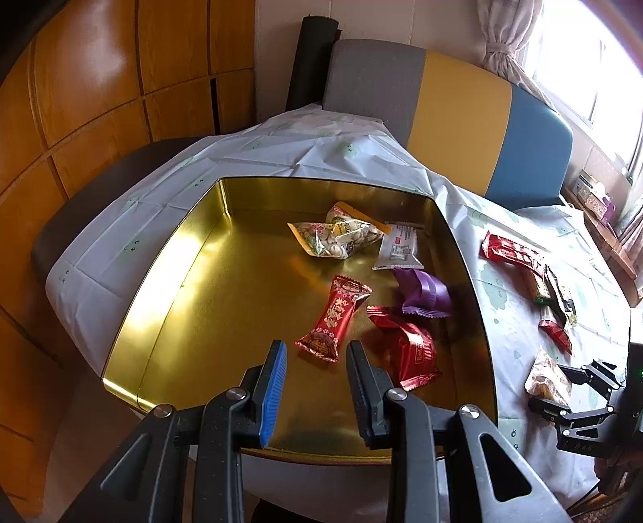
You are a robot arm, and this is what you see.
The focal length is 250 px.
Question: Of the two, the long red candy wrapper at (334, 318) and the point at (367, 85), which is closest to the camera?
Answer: The long red candy wrapper at (334, 318)

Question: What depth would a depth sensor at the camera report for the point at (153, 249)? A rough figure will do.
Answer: About 27 centimetres

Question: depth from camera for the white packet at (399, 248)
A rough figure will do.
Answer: About 25 centimetres

